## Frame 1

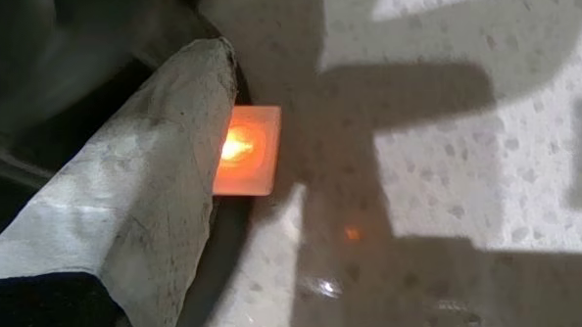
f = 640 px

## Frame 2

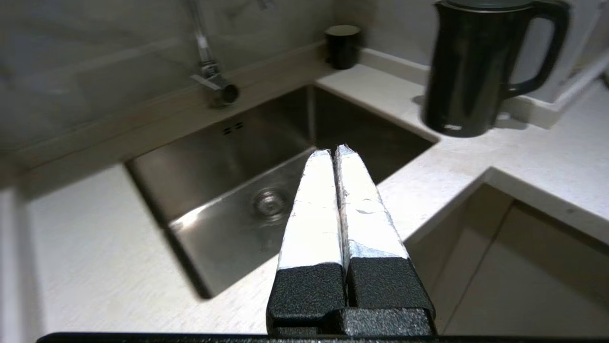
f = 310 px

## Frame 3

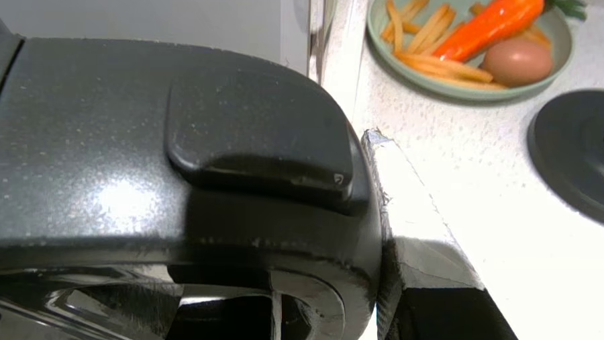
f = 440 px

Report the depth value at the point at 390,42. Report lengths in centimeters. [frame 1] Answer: 17.0 cm
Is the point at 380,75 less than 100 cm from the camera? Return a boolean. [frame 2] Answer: True
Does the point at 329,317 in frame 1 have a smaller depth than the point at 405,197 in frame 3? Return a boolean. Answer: False
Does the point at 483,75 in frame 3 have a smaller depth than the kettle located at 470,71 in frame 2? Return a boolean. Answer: True
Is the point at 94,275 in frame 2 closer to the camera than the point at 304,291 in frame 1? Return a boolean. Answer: False
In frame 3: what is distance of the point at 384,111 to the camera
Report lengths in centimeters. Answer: 41.0 cm
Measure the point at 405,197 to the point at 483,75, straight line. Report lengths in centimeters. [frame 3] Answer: 35.9 cm
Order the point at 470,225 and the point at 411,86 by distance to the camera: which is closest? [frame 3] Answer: The point at 470,225
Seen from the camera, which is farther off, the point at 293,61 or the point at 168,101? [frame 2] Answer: The point at 293,61
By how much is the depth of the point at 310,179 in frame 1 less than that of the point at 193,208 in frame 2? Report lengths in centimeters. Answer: 47.3 cm
